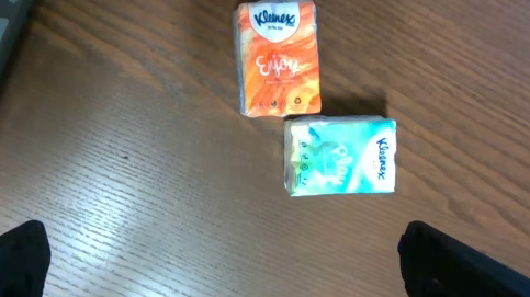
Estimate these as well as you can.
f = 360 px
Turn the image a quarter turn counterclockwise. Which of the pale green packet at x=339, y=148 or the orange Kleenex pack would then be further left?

The orange Kleenex pack

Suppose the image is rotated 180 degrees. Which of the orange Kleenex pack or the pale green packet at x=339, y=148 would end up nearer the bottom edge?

The orange Kleenex pack

